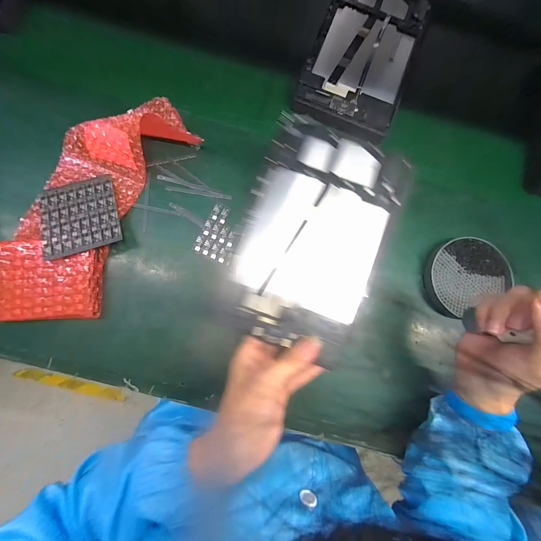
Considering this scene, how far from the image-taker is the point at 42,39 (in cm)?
40.6

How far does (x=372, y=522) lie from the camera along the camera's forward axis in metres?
0.285

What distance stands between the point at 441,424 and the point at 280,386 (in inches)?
7.60

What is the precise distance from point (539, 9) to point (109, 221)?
142.3 centimetres

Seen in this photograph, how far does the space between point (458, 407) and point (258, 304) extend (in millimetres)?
243

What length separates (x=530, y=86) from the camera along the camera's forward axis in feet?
1.485

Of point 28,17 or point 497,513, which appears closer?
point 497,513

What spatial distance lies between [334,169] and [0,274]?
0.424 metres

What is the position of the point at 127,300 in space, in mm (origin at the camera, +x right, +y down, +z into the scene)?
(-190, 39, 339)

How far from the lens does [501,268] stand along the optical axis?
0.354 meters

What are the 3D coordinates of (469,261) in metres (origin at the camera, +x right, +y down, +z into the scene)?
(0.280, -0.013, 0.359)

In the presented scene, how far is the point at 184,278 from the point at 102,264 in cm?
10.8

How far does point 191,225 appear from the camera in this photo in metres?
0.357

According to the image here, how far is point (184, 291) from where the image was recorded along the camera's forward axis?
1.147 ft

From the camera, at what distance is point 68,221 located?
33.1cm

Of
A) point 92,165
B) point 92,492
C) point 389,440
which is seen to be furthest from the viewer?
point 92,165

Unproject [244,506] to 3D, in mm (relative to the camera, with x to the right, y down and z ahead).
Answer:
(-26, 226, 246)

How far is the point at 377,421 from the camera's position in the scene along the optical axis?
1.092 feet

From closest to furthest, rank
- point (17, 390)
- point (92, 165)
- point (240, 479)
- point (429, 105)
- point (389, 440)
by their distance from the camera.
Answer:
point (240, 479), point (389, 440), point (92, 165), point (429, 105), point (17, 390)

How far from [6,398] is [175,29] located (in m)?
1.305

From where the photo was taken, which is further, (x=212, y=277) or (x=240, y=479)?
(x=212, y=277)

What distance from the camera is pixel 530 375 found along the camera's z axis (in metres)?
0.205
